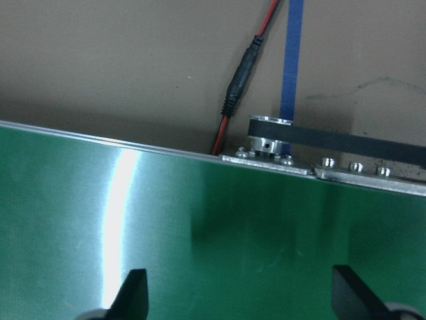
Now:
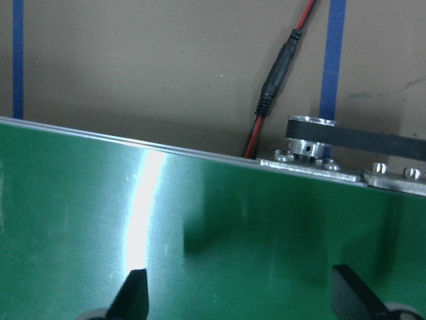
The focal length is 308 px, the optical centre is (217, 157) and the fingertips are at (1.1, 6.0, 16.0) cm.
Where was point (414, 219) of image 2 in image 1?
[356, 207]
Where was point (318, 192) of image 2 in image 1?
[276, 184]
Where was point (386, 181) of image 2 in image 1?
[332, 174]
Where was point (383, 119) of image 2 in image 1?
[336, 119]
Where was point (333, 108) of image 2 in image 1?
[293, 108]
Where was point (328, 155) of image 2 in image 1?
[287, 152]
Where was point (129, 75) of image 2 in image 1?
[100, 75]
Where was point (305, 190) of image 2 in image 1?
[264, 183]
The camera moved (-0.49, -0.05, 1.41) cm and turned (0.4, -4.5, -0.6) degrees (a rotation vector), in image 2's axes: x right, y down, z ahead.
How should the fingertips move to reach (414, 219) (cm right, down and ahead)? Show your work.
Same point in image 1: (356, 207)
Lens distortion: small
With the camera's turn undone = (356, 207) rotated by (-0.4, 4.5, 0.6) degrees = (386, 213)
Shift in x = 386 - 414 = -28 px
Pixels from centre = 386 - 217 = 169 px
Depth = (focal length · move right - pixels from centre · move ahead) / shift = (308 · (-0.49) - 169 · 1.41) / (-28) = (-150.92 - 238.29) / (-28) = -389.21 / (-28) = 13.9 cm
Right of the camera = (x - centre x) · depth / focal length = (414 - 217) · 13.9 / 308 = 8.9 cm
Down from the camera = (y - centre y) · depth / focal length = (219 - 157) · 13.9 / 308 = 2.8 cm
From the fingertips = (right, down, depth) - fingertips = (8.9, 2.8, 13.9) - (1.1, 6.0, 16.0) = (7.8, -3.2, -2.1) cm
Between the fingers? no
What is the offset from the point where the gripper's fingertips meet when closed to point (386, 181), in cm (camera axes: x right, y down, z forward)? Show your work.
Same point in image 1: (332, 174)
Lens distortion: small
With the camera's turn undone = (332, 174) rotated by (-0.4, 4.5, 0.6) degrees = (360, 178)
Shift in x = 360 - 386 = -26 px
Pixels from centre = 360 - 217 = 143 px
Depth = (focal length · move right - pixels from centre · move ahead) / shift = (308 · (-0.49) - 143 · 1.41) / (-26) = (-150.92 - 201.63) / (-26) = -352.55 / (-26) = 13.6 cm
Right of the camera = (x - centre x) · depth / focal length = (386 - 217) · 13.6 / 308 = 7.5 cm
Down from the camera = (y - centre y) · depth / focal length = (181 - 157) · 13.6 / 308 = 1.1 cm
From the fingertips = (right, down, depth) - fingertips = (7.5, 1.1, 13.6) - (1.1, 6.0, 16.0) = (6.4, -4.9, -2.4) cm
Between the fingers? no
